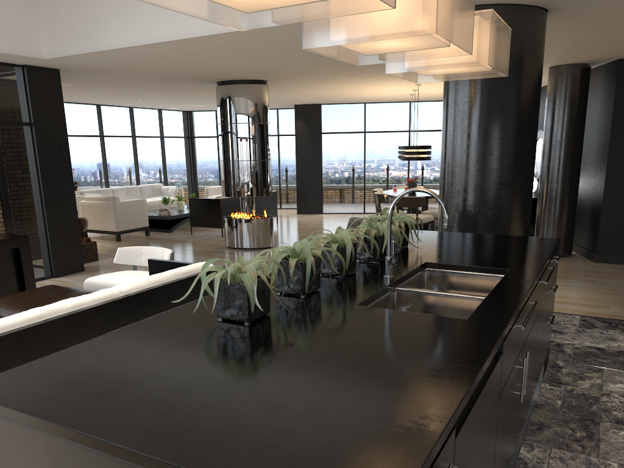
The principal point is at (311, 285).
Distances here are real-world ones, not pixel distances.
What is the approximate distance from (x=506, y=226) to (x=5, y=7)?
5.76m

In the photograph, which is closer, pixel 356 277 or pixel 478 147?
pixel 356 277

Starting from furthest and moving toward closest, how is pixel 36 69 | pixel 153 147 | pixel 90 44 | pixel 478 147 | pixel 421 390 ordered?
pixel 153 147 > pixel 36 69 > pixel 90 44 > pixel 478 147 > pixel 421 390

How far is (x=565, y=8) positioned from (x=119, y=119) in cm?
1107

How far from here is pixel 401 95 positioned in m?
11.6

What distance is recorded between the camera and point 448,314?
237 cm

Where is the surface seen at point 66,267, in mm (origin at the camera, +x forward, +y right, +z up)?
(7510, -3424, 248)

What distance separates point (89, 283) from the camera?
5.39 m

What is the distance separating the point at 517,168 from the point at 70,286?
548 cm

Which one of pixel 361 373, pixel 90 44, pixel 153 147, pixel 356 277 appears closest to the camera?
pixel 361 373

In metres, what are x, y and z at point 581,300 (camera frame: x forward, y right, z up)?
(5.87, 2.93, -0.17)

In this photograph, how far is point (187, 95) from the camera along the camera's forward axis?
35.7 ft

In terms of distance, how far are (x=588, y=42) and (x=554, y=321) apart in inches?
136

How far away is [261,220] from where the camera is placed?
29.8ft

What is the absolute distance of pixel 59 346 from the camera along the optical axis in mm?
3092

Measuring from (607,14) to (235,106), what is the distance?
5.52 m

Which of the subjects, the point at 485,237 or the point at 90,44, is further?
the point at 90,44

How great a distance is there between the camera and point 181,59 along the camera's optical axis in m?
6.52

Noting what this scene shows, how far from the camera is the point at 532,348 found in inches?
103

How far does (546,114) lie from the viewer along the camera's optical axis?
7.84m

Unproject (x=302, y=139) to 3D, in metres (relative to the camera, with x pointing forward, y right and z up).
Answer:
(13.59, -0.24, 3.68)

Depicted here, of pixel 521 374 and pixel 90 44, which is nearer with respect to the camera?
pixel 521 374

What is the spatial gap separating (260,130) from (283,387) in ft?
26.0
